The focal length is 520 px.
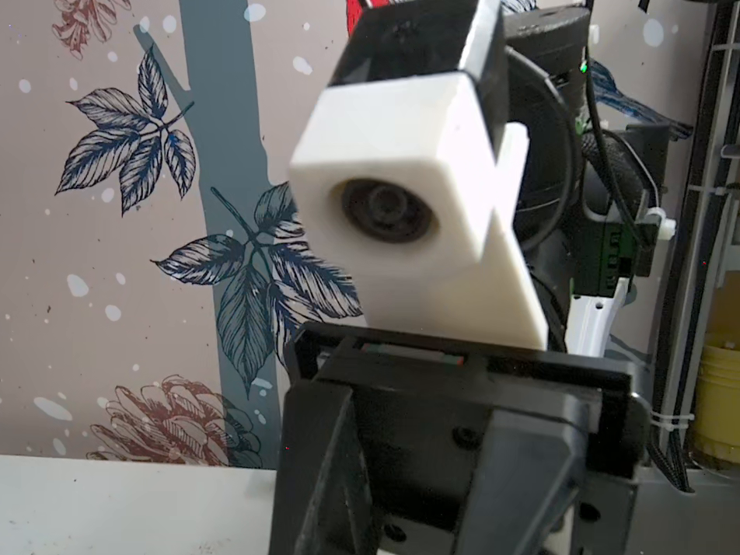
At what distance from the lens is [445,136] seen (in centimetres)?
8.9

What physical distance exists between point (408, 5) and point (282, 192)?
56.8cm

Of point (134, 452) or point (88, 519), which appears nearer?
point (88, 519)

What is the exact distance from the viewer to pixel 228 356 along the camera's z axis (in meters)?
0.721

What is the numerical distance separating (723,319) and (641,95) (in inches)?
12.02

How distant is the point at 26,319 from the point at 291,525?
77.1cm

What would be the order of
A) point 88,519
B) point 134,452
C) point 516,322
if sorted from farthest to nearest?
point 134,452 → point 88,519 → point 516,322

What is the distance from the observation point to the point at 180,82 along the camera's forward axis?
63.4 centimetres

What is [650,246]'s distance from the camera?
0.262 metres

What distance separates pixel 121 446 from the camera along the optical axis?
0.761 m

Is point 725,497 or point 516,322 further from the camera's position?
point 725,497

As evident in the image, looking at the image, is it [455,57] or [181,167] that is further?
[181,167]

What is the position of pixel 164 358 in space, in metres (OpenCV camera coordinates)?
(-0.302, 0.110, 0.723)

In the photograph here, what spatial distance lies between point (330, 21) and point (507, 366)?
1.840 ft

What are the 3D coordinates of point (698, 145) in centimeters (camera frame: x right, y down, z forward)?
(36.0, -13.4, 66.7)

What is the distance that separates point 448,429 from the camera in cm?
13.8

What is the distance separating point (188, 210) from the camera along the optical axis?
26.44 inches

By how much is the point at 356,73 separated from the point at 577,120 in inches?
4.28

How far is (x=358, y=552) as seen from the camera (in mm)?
148

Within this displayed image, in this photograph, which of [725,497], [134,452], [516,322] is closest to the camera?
[516,322]

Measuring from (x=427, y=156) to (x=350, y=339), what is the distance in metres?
0.082

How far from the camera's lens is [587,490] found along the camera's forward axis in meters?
0.140

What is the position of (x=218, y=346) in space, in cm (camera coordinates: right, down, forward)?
(-21.7, 9.1, 71.8)
